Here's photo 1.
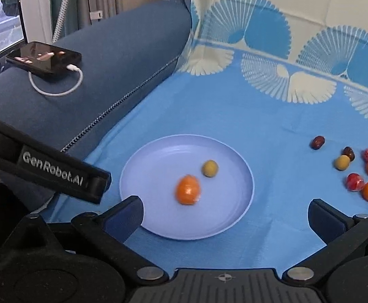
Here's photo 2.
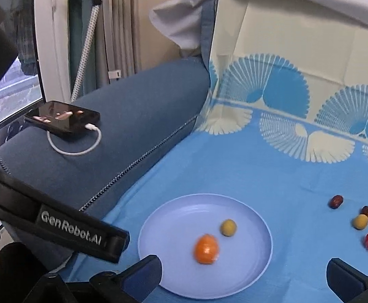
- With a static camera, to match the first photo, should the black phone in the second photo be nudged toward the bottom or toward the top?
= toward the top
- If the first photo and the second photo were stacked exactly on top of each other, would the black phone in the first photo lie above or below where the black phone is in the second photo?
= above
